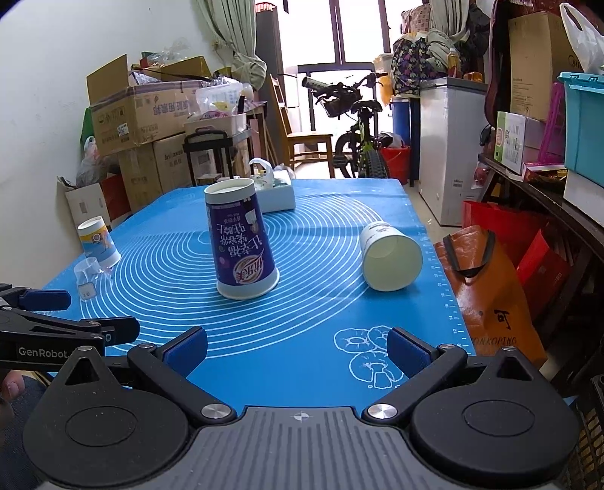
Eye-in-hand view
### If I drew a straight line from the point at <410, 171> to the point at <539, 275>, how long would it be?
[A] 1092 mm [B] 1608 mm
B

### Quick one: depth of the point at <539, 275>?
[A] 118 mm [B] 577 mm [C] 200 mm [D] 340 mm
B

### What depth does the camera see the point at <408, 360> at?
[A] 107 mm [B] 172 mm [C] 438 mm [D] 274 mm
A

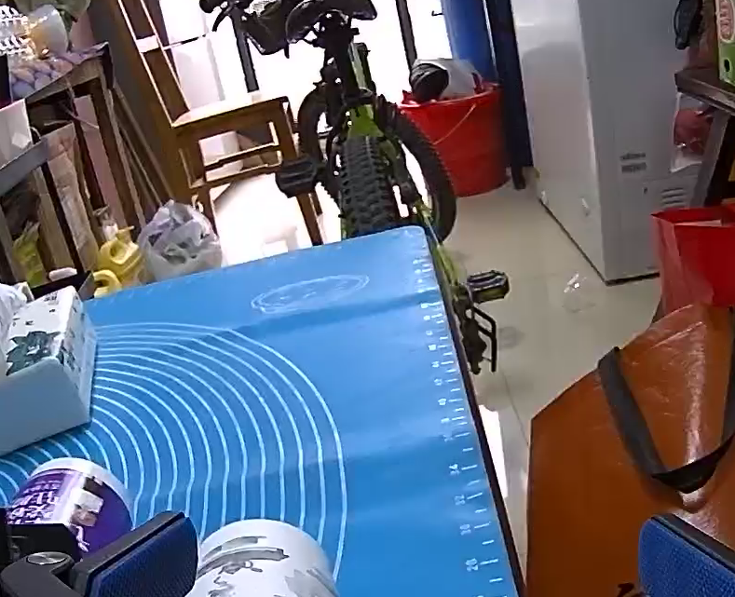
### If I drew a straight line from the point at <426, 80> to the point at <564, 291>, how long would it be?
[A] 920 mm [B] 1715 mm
A

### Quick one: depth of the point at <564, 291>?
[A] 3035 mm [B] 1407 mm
B

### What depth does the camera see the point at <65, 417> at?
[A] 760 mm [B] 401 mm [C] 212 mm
B

